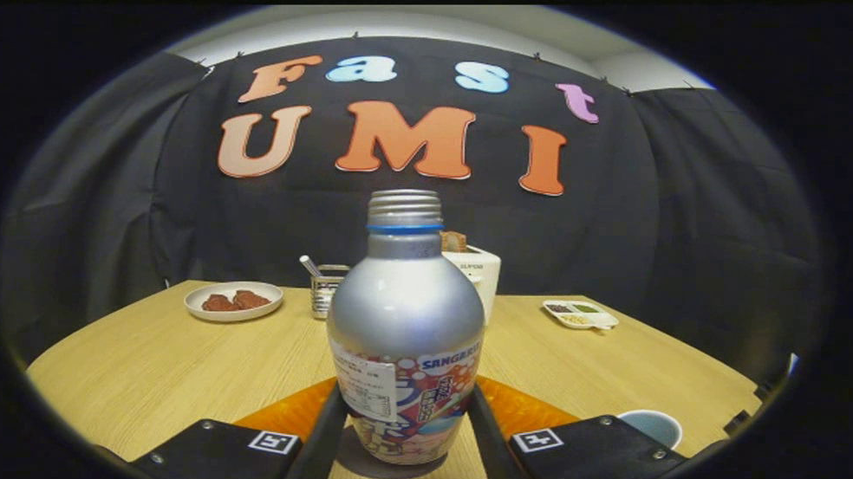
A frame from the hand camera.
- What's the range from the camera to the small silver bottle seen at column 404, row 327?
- about 91 mm
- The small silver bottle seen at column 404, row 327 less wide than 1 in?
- no
